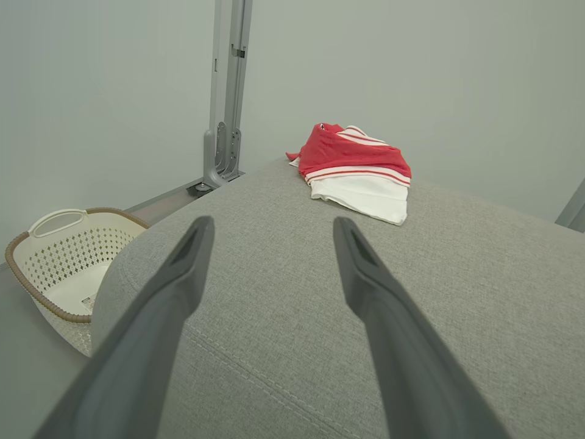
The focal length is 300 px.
Query: What is the distance between the camera and pixel (208,147)?
Options: 87.0 cm | 45.5 cm
Result: 87.0 cm
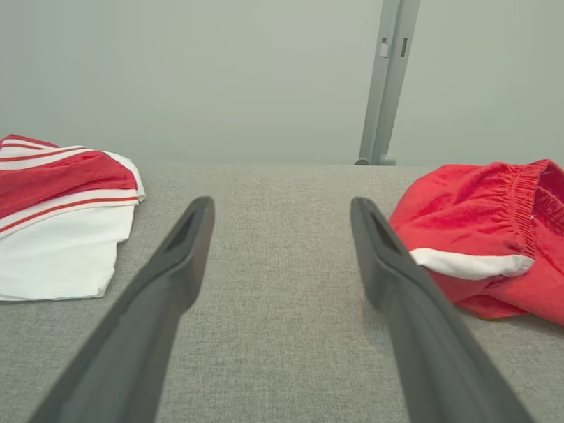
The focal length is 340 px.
Query: What is the distance between the camera and pixel (56,186)?
Options: 18.0 cm | 71.1 cm | 28.5 cm | 45.0 cm
Result: 28.5 cm
